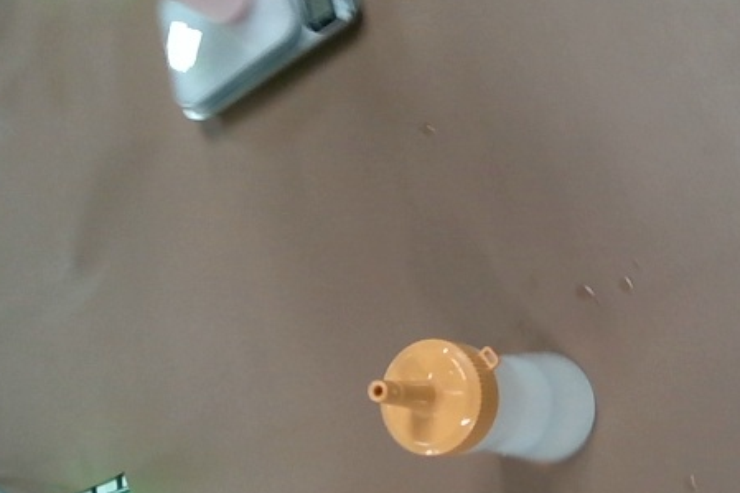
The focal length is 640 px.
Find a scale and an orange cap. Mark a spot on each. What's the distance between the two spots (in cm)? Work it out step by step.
Scale: pixel (305, 2), depth ~ 56.0 cm
Orange cap: pixel (437, 393), depth ~ 28.9 cm
Difference in the image plane ~ 33.9 cm
Depth difference = 56.0 - 28.9 = 27.1 cm
Total distance = sqrt(difference in the image plane**2 + depth difference**2) = sqrt(33.9**2 + 27.1**2) = 43.4 cm
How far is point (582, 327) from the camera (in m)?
0.426
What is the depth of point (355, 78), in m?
0.549
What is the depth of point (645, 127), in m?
0.426
